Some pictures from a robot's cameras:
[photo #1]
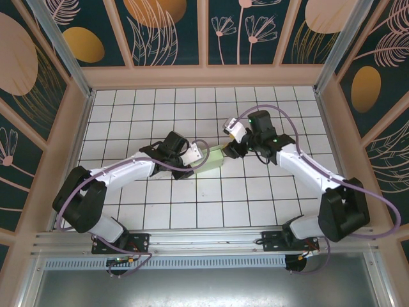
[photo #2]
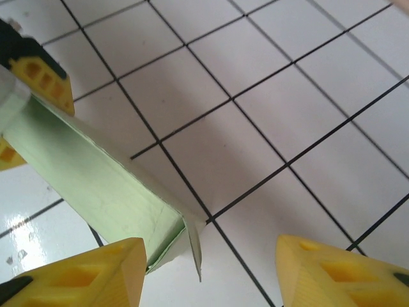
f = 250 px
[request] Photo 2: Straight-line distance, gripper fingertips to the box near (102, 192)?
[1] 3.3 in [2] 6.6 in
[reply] [1] 3.3 in
